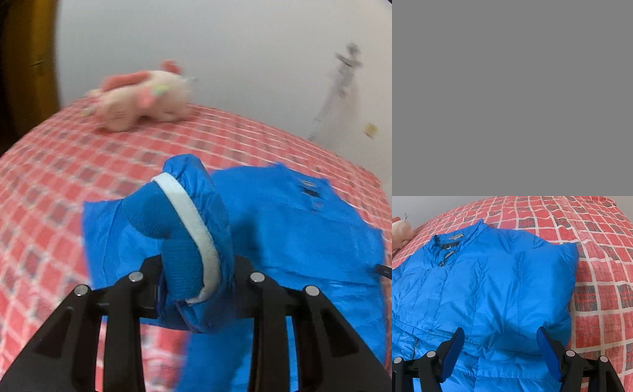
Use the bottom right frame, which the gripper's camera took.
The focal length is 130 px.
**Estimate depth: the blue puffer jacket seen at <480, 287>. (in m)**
The depth is 0.18 m.

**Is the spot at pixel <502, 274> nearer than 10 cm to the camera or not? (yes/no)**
no

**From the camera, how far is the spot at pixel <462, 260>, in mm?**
About 227 mm from the camera.

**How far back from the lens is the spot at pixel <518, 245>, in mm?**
Close to 215 mm.

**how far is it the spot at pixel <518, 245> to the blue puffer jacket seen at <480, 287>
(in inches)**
About 4 in, straight-line.

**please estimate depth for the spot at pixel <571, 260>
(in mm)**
Around 150 mm.

